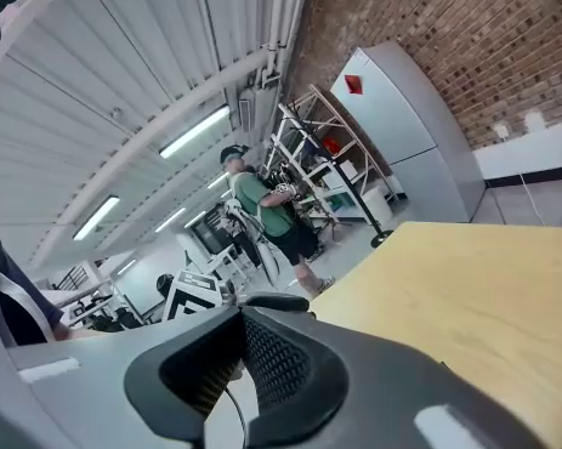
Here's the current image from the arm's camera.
The camera is separated from point 162,212 by four hundred seven centimetres.
The depth of point 214,211 is four hundred thirty-three centimetres.
Taking depth into account, point 131,212 and point 165,239 are one hundred eight centimetres apart.
The distance between the lens and point 393,238 is fifty-seven centimetres.
For point 165,239 versus point 346,251, closer to the camera is point 346,251.
Between point 131,212 and point 158,160, the one closer to the camera is point 158,160.
Between point 214,211 and point 346,251, the distance is three hundred twenty-four centimetres.
